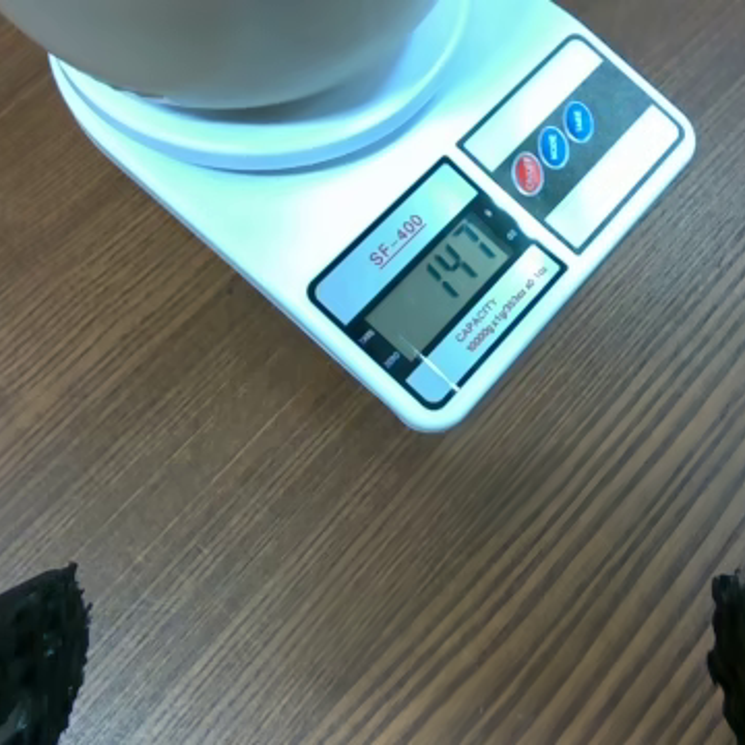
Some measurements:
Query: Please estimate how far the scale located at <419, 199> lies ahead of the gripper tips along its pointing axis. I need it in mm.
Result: 150mm
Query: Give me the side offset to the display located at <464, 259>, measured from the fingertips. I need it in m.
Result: Right by 0.016m
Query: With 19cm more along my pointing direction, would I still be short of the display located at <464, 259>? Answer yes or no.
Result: No
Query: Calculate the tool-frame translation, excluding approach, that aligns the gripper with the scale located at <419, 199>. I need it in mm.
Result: Right by 2mm, then up by 27mm
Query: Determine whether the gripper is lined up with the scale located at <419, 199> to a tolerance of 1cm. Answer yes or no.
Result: No
